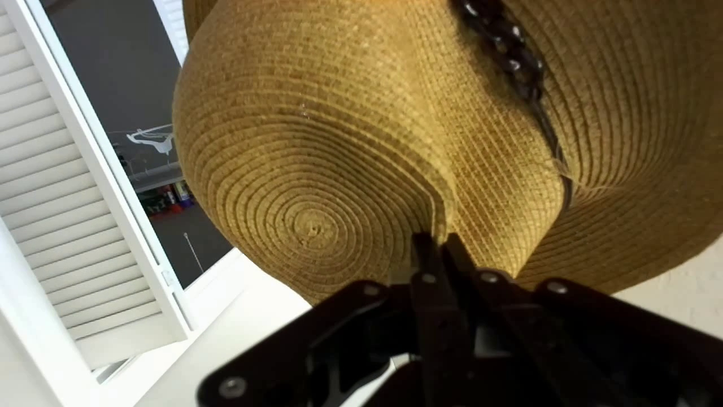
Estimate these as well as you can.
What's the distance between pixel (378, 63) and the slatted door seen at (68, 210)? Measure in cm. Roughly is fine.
93
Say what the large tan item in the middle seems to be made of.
It seems to be made of woven straw.
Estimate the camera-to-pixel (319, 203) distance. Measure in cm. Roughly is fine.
17
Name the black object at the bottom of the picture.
A robot gripper
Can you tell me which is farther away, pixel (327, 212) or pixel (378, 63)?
pixel (327, 212)
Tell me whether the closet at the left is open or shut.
The closet is open, showing its dark interior.
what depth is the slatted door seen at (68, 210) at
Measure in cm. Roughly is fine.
84
